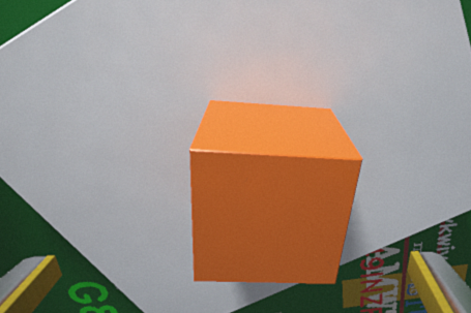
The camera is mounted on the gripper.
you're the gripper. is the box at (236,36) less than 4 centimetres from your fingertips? No.
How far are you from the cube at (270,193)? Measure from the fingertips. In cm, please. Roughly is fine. 2
